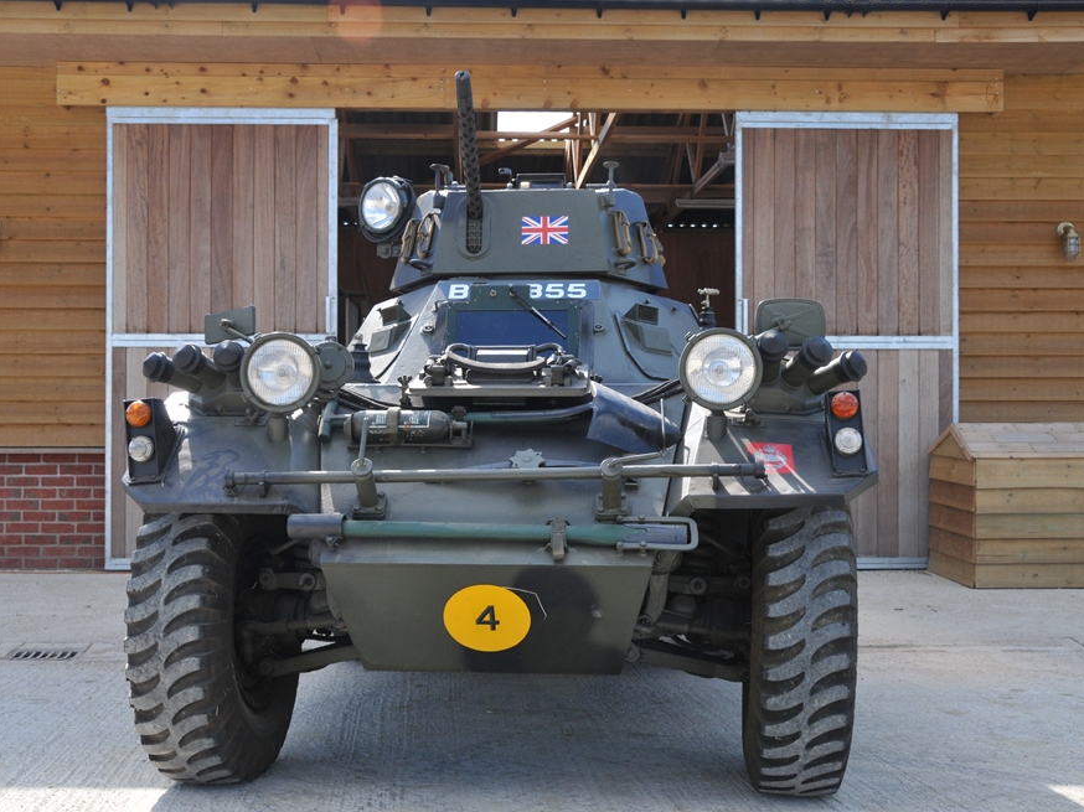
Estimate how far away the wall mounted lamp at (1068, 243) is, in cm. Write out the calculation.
Edge pixels: (1063, 221), (1076, 260)
Actual size: about 36.1 cm
Size in the image = sqrt((1076 - 1063)^2 + (260 - 221)^2) = 41 px
Focal length: about 1180 px
Distance from the camera = focal length * actual size / size in the image = 1180 * 36.1 / 41 = 1039.0 cm
